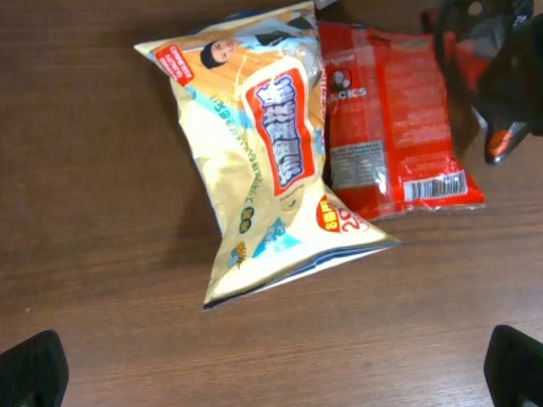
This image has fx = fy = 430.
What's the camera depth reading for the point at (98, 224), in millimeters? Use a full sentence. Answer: The distance from the camera to the point at (98, 224) is 319 mm.
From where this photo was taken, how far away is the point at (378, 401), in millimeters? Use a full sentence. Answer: The camera is separated from the point at (378, 401) by 327 mm.
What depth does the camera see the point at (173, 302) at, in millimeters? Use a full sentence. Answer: Seen from the camera, the point at (173, 302) lies at a depth of 319 mm.
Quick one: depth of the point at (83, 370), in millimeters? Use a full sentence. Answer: The point at (83, 370) sits 309 mm from the camera.
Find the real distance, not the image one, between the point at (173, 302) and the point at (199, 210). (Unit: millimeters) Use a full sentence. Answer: The vector from the point at (173, 302) to the point at (199, 210) has a length of 71 mm.
